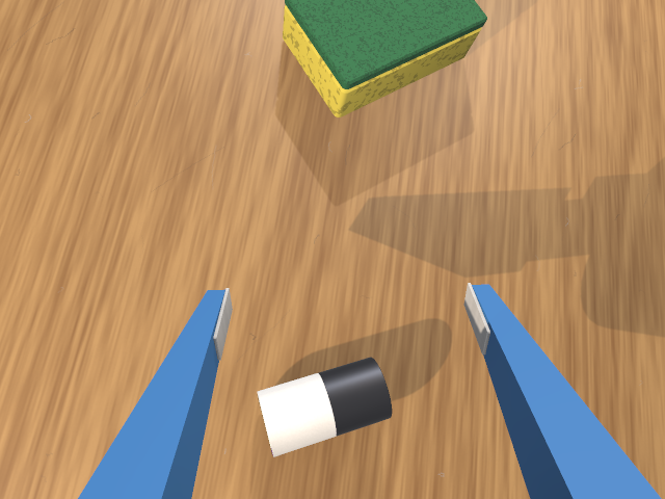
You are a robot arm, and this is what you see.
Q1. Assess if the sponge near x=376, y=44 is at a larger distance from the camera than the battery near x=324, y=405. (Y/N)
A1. Y.

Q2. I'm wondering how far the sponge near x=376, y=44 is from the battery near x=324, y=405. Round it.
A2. My estimate is 17 cm.

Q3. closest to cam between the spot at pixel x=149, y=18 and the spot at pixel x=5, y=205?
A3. That's the spot at pixel x=5, y=205.

